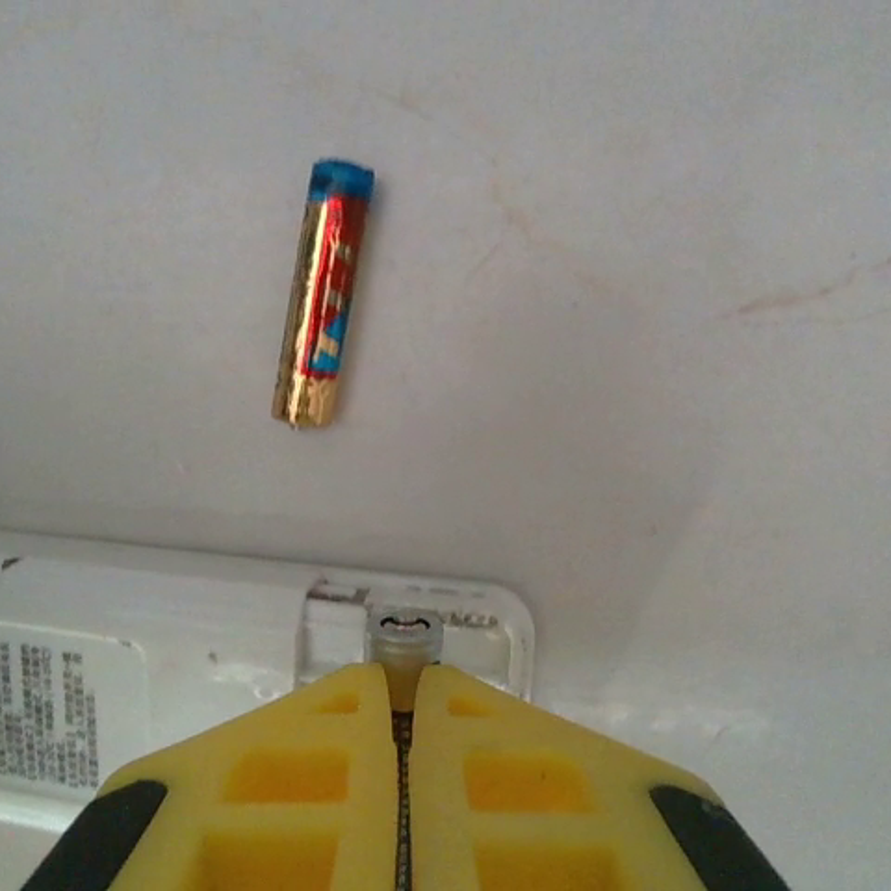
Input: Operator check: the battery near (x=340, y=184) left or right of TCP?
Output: left
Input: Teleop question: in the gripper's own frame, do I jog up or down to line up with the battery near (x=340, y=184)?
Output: up
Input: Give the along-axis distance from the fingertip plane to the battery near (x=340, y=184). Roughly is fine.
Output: 2 inches
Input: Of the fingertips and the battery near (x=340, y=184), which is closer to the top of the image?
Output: the battery near (x=340, y=184)
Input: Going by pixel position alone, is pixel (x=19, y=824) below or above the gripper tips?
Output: below
